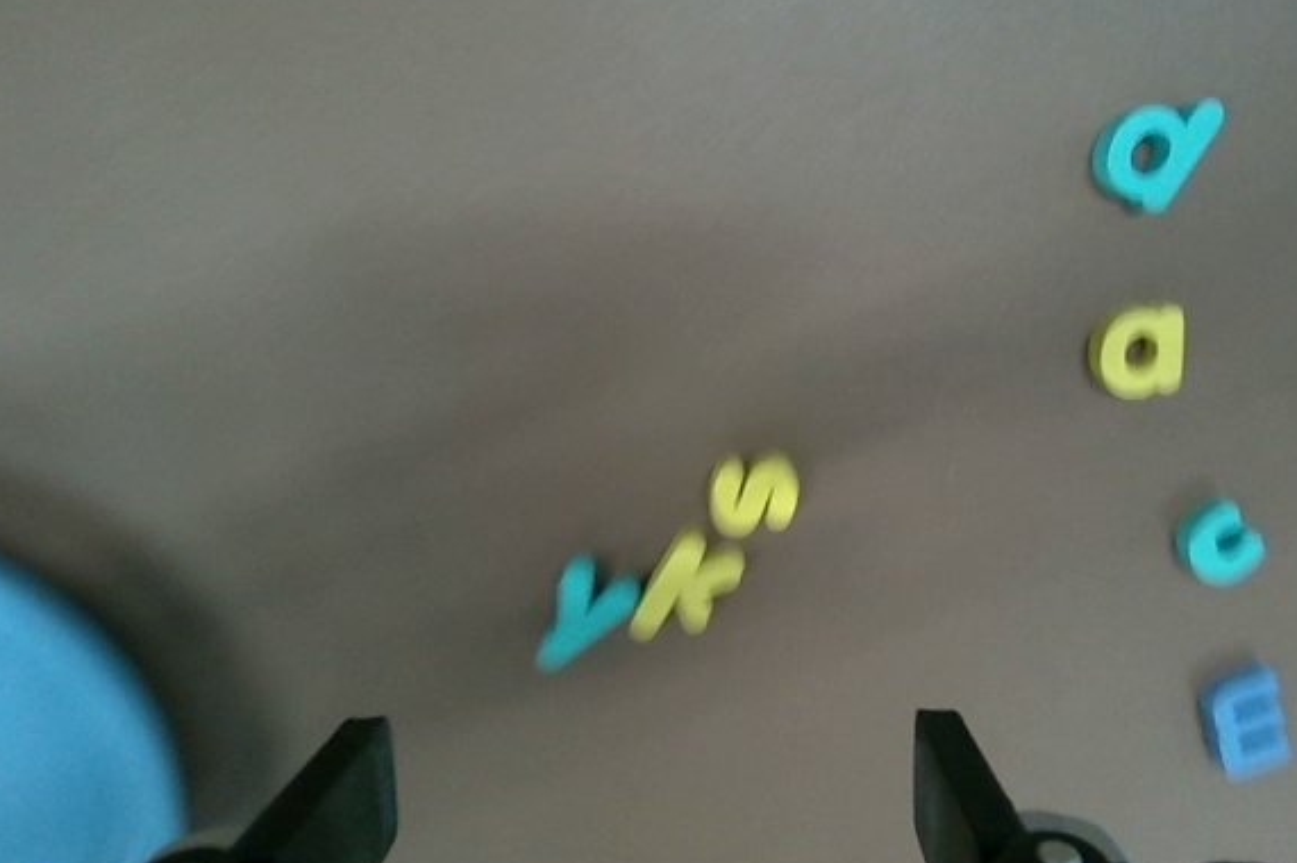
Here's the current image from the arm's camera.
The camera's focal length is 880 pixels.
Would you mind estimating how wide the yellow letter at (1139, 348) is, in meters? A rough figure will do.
Roughly 0.03 m.
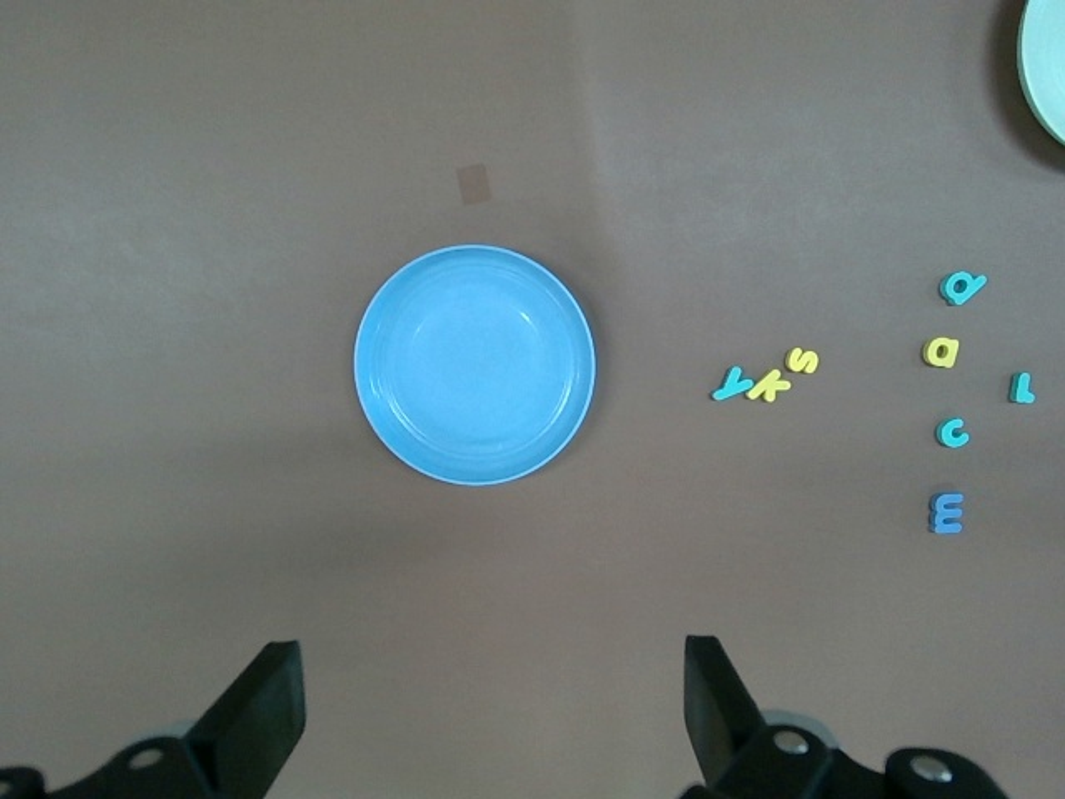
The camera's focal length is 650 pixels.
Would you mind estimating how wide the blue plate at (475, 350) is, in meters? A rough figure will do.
Roughly 0.20 m.
